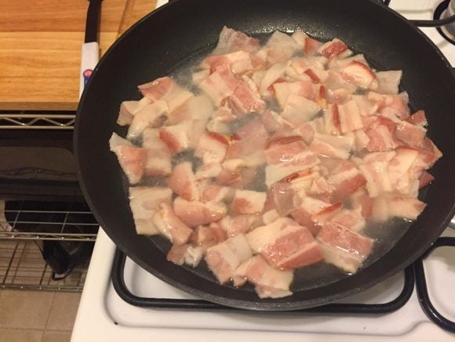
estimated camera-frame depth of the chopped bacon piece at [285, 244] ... 0.527 meters
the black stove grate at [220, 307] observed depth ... 0.496 meters
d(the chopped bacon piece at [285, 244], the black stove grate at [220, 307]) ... 0.070 meters
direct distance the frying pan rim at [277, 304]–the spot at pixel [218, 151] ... 0.169 meters
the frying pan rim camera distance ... 0.467 meters
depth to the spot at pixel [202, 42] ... 0.669 meters
